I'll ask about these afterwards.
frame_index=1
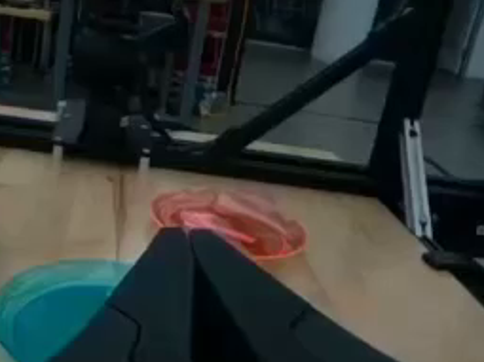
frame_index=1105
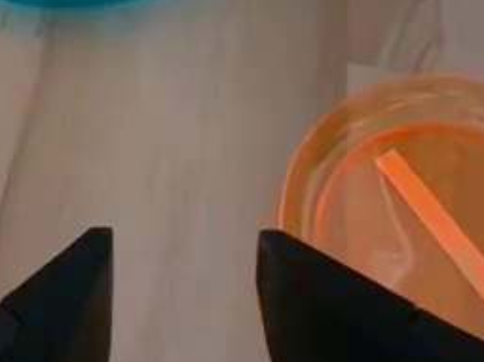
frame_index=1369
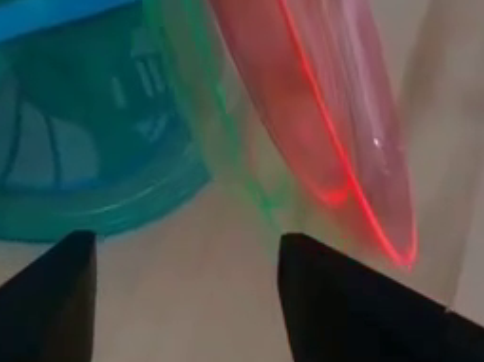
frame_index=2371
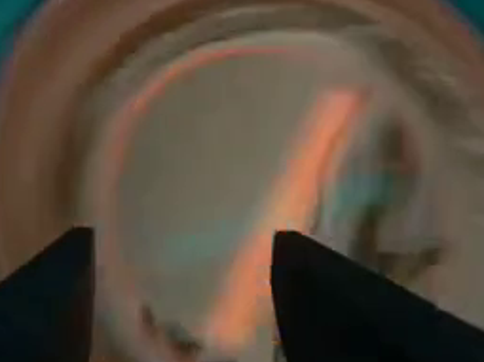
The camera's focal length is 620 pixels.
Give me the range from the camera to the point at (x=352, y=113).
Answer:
21.4 centimetres
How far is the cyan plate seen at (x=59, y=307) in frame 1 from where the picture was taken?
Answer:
42.8 centimetres
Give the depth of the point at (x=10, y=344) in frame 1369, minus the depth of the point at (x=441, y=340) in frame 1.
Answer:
-45.6 centimetres
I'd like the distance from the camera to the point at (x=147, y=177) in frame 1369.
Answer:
19.3 centimetres
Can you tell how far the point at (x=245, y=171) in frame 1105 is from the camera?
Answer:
25.8 centimetres
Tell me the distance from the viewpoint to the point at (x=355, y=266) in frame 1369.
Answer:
9.4 centimetres
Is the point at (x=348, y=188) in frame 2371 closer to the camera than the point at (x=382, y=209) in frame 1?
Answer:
yes
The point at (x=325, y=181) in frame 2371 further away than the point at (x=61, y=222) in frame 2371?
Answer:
yes
